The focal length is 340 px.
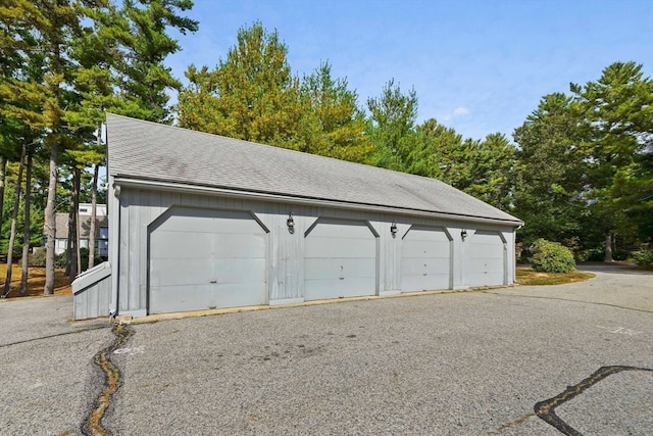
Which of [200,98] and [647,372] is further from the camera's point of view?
[200,98]

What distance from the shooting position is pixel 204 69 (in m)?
20.6

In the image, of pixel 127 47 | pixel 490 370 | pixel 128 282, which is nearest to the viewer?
pixel 490 370

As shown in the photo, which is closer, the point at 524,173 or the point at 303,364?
the point at 303,364

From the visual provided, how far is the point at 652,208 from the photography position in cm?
2067

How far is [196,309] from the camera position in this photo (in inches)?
279

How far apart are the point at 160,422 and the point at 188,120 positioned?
18.0 meters

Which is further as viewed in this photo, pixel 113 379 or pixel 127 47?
pixel 127 47

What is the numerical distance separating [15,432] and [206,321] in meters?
3.73

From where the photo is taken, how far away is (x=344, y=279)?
9.34m

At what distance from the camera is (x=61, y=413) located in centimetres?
291

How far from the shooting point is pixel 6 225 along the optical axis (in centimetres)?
2552

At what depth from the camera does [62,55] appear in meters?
13.7

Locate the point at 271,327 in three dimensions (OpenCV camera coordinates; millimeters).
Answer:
(-962, 1923, 5957)

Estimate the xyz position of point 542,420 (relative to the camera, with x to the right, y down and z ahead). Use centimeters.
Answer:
(184, 172, 288)

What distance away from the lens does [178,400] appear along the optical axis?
3154mm

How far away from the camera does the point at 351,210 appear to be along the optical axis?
9.41 meters

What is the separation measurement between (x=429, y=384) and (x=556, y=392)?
49.4 inches

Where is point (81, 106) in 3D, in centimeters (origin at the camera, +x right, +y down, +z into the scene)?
(-994, -450, 1370)

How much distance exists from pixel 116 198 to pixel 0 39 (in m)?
12.0

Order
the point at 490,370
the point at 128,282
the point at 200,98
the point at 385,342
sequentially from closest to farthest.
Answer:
the point at 490,370 → the point at 385,342 → the point at 128,282 → the point at 200,98

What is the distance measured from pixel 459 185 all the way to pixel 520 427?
2854cm

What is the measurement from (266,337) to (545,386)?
3.69 meters
